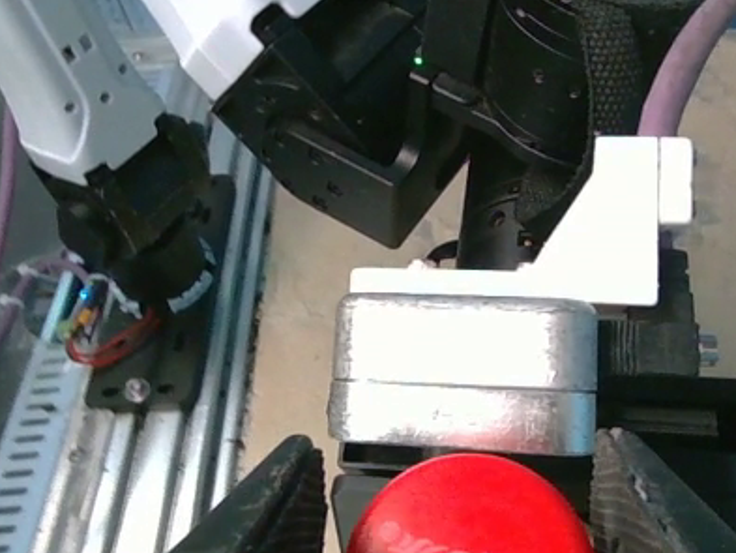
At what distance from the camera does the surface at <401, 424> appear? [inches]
4.3 in.

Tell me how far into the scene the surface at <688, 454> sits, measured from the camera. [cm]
15.3 cm.

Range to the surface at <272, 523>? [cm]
7.4 cm.

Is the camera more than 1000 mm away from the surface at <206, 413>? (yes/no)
No.

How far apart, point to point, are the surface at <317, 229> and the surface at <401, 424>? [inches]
17.9 in.

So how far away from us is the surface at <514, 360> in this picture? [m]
0.108 m.

